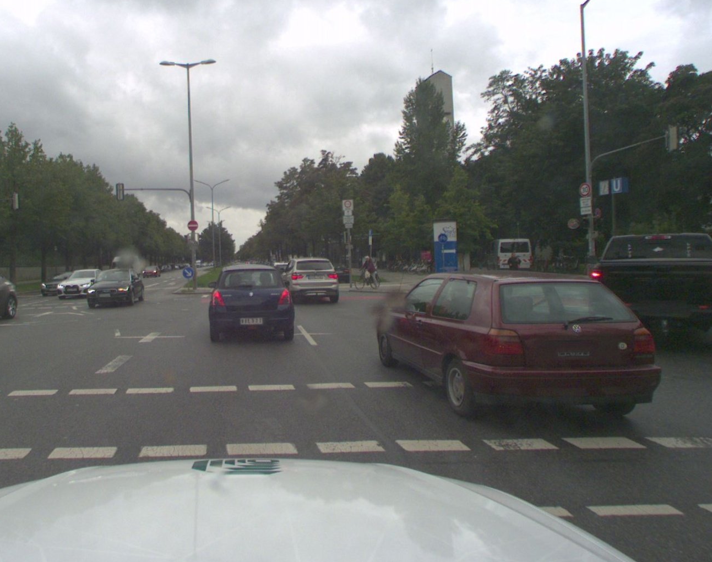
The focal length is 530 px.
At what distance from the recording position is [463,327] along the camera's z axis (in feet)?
17.0

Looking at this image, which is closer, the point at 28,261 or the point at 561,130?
the point at 561,130

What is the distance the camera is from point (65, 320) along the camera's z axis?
46.1ft

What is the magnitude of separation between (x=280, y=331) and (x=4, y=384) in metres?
4.97

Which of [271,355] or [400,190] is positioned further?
[400,190]

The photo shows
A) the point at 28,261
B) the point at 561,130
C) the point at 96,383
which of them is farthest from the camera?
the point at 28,261

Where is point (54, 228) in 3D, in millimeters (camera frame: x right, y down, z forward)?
(-23689, -3981, 37668)

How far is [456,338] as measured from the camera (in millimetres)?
5676

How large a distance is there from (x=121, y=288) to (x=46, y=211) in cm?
2554

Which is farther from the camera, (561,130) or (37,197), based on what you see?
(561,130)

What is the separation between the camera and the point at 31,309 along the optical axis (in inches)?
739

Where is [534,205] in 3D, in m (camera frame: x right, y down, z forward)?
(12.65, -5.68, 44.29)

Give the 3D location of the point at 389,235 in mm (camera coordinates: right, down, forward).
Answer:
(2580, -4199, 52126)

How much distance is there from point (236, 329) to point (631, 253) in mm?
7715

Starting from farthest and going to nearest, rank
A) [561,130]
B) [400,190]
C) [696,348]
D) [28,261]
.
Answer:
[28,261], [400,190], [561,130], [696,348]

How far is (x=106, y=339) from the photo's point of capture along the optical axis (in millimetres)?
10268

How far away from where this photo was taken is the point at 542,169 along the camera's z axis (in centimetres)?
4631

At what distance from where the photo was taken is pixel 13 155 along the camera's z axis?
120 ft

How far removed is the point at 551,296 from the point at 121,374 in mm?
18522

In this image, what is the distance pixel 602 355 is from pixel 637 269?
571 cm

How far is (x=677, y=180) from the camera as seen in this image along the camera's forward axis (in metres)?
36.2

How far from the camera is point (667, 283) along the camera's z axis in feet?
32.2

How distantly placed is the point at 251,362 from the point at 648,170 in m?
35.6
